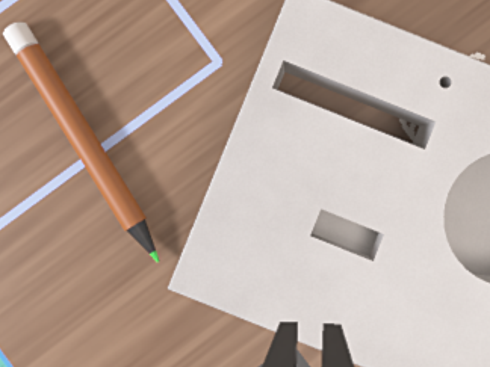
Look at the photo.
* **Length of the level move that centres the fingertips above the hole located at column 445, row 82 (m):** 0.087
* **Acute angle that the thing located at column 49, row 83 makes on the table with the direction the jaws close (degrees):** 56
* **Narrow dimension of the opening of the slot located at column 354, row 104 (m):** 0.011
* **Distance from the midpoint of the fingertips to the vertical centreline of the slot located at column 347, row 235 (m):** 0.020
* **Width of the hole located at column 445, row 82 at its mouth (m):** 0.005
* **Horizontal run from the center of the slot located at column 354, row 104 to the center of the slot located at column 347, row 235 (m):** 0.048
